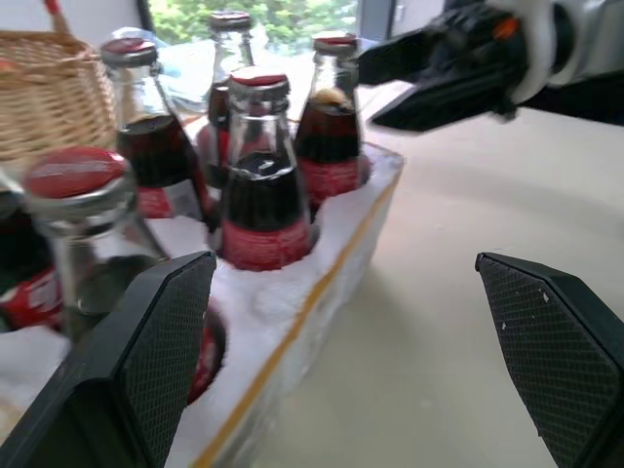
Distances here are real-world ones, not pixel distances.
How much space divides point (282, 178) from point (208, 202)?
64 mm

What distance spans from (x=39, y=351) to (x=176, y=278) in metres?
0.094

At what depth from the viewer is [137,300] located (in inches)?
2.74

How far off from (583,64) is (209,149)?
240mm

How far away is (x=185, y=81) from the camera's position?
0.509 m

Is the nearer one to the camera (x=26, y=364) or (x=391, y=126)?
(x=26, y=364)

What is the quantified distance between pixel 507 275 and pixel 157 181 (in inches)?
6.74

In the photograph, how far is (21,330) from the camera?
0.486 ft

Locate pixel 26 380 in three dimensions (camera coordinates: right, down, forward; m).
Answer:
(-0.097, 0.050, 0.129)

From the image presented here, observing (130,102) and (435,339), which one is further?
(435,339)

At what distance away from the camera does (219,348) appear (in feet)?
0.481

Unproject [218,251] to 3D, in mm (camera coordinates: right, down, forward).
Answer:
(-47, 8, 195)

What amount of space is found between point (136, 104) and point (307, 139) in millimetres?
94

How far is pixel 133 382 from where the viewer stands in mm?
59

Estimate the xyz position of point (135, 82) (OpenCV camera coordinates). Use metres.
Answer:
(-0.087, -0.076, 0.188)

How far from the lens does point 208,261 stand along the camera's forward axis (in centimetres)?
10.1

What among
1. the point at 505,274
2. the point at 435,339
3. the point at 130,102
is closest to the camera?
the point at 505,274

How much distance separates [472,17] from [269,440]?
0.265m

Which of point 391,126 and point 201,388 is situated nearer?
point 201,388

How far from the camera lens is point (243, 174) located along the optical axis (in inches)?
6.95

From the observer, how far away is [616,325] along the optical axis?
6.4cm

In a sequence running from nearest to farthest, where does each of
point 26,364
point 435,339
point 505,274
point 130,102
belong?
point 505,274
point 26,364
point 130,102
point 435,339

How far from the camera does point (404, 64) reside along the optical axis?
272 mm
